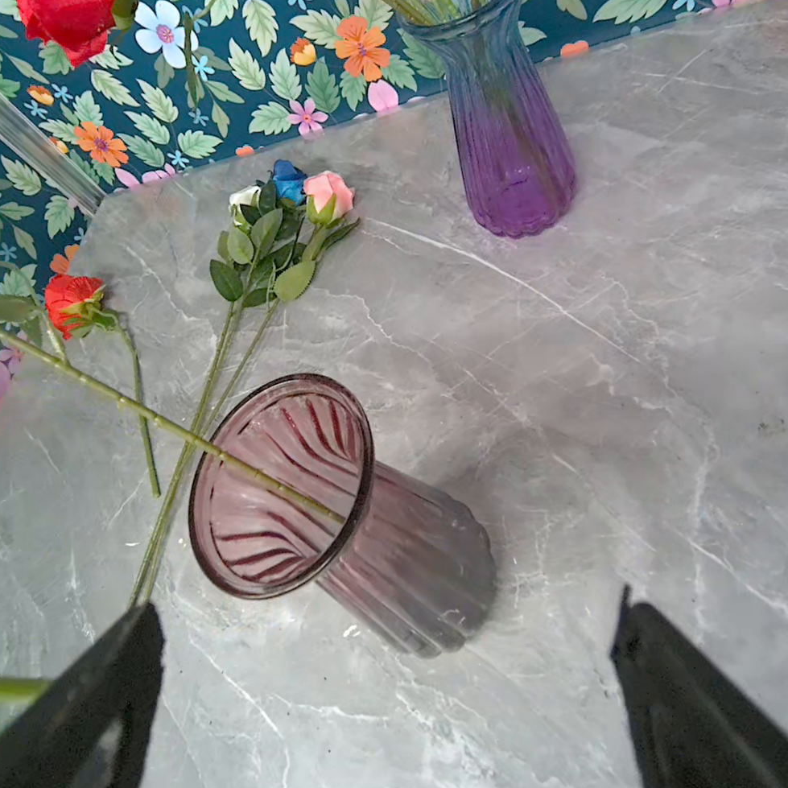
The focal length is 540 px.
Input: Tell me which way, left or right, the TCP should go for the purple vase located at [513, 149].
Output: Right
Input: Please estimate how far the purple vase located at [513, 149] lies ahead of the gripper tips along its pointing axis.
Output: Around 409mm
Input: Is the purple vase located at [513, 149] higher or lower than the gripper's aim point in the wrist camera, and by what distance?
Output: Up 3mm
